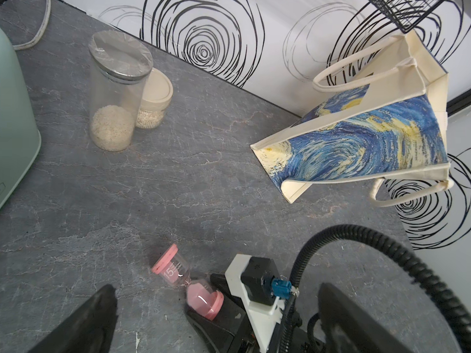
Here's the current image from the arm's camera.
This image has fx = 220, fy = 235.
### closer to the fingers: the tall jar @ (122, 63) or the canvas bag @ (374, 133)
Go with the tall jar.

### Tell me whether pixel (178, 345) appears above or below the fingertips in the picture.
In the picture, pixel (178, 345) is below the fingertips.

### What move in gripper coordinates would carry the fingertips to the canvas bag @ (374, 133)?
You'd move 10.8 inches to the right, 1.2 inches down and 11.8 inches forward.

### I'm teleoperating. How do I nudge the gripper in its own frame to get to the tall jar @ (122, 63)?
The TCP reaches the tall jar @ (122, 63) after a tool-frame translation of 4.2 inches to the left, 3.0 inches up and 8.1 inches forward.

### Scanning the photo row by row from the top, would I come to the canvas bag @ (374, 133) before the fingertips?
Yes.

